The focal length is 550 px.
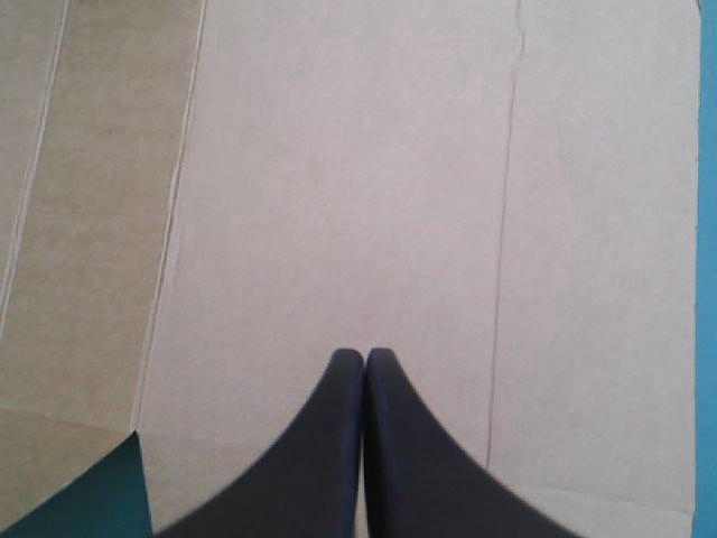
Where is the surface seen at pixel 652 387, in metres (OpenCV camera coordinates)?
(0.151, 0.074, 0.285)

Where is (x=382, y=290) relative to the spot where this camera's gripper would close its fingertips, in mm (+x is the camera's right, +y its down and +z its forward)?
(13, -5, 186)

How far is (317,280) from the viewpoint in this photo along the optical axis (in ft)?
1.02

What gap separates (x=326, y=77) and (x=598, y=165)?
16.4 centimetres

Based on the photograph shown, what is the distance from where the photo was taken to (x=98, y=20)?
352 millimetres

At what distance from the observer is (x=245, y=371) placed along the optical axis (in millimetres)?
306

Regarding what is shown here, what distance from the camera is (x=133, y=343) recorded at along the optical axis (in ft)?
1.03

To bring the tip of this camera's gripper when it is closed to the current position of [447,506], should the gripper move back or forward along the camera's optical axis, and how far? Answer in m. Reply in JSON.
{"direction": "back", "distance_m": 0.056}

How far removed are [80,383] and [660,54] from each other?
375 mm

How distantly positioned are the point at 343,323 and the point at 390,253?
47 millimetres

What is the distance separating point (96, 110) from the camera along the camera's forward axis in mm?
342

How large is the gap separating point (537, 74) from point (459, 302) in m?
0.14

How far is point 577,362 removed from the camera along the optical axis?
11.46 inches

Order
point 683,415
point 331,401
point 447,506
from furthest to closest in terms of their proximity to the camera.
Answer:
point 683,415, point 331,401, point 447,506

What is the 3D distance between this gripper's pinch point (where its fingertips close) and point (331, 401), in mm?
30

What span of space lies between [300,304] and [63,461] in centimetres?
15.5

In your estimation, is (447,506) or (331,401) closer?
(447,506)

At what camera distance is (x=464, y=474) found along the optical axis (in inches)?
2.91

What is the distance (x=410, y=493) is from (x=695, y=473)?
0.28m

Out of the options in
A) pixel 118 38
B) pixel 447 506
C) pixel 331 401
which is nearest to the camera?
pixel 447 506

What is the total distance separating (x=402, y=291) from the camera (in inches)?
12.07

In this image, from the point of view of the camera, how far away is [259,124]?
1.087ft

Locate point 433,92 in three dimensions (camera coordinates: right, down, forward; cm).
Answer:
(4.4, -8.8, 32.5)

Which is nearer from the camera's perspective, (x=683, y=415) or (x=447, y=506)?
(x=447, y=506)

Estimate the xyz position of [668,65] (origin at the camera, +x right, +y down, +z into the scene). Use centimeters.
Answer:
(17.5, -9.9, 31.4)

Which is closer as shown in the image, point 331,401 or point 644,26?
point 331,401

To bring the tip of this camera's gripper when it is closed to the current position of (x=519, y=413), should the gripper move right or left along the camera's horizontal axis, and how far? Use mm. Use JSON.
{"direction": "right", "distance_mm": 83}
